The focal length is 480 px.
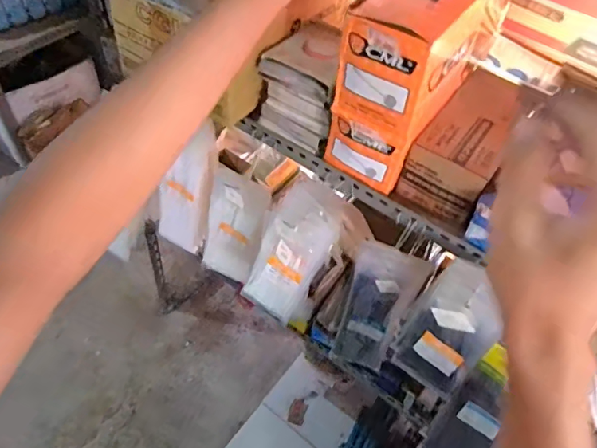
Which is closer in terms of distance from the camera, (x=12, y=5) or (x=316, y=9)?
(x=316, y=9)

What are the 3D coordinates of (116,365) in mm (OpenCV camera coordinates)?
(-618, 480, 1612)

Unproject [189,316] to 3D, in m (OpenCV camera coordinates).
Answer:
(-0.394, 0.331, 1.715)

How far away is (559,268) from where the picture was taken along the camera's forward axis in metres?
0.24

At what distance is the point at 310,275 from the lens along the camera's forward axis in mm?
761

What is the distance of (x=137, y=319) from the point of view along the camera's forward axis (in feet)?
5.55

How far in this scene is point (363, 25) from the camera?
1.778 feet

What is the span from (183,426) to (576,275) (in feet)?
4.94

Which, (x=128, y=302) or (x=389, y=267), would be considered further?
(x=128, y=302)

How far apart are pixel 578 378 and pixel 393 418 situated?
1331mm

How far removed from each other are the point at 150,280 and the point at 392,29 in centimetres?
143.4

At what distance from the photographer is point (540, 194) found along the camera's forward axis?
0.24 metres

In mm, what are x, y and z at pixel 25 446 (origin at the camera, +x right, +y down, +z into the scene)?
(-822, 666, 1422)

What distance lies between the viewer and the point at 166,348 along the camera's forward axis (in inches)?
65.02

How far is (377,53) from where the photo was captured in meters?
0.55

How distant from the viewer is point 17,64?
1853 mm

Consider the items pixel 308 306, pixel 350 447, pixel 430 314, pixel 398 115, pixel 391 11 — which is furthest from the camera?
pixel 350 447

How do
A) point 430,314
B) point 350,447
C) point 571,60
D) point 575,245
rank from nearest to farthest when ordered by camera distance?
point 575,245
point 430,314
point 571,60
point 350,447

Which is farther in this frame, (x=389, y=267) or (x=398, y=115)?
(x=389, y=267)

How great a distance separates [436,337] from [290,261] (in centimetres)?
24.1

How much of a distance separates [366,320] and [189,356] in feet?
3.35

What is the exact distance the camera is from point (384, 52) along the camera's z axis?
0.55m

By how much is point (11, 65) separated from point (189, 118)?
1.91m
